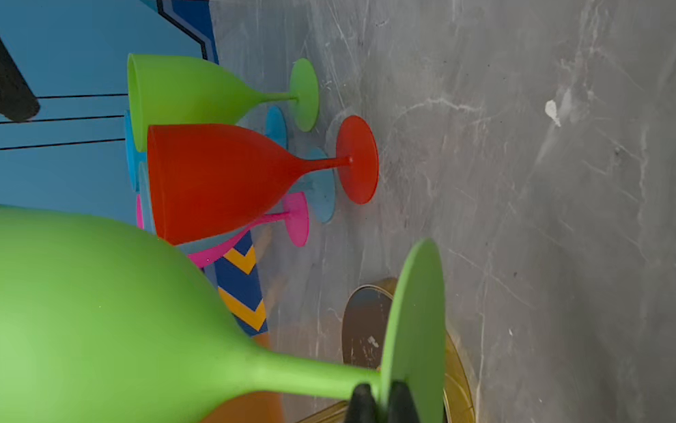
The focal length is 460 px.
### Depth reading at the surface at x=54, y=138?
~28.2 inches.

### Depth reading at the surface at x=119, y=169?
~29.3 inches.

### Depth reading at the surface at x=336, y=45?
~16.5 inches.

### Depth reading at the surface at x=536, y=139?
~9.4 inches.

